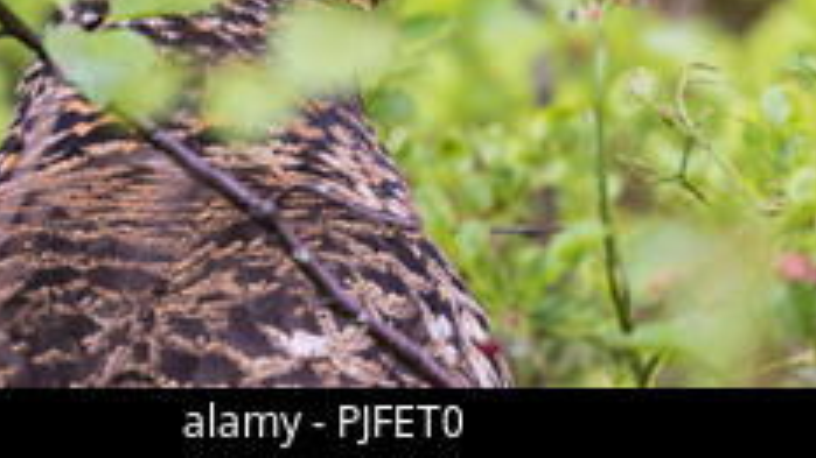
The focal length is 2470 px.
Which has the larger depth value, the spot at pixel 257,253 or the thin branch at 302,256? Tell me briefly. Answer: I'd go with the spot at pixel 257,253.
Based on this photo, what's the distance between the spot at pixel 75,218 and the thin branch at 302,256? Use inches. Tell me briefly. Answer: approx 6.3 inches
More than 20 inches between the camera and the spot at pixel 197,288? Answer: yes
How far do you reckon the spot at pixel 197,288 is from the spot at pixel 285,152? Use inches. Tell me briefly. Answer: Approximately 4.6 inches.
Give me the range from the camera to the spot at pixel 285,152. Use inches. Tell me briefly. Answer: It's roughly 38.0 inches from the lens.
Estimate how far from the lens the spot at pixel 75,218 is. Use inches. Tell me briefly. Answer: 35.2 inches from the camera.
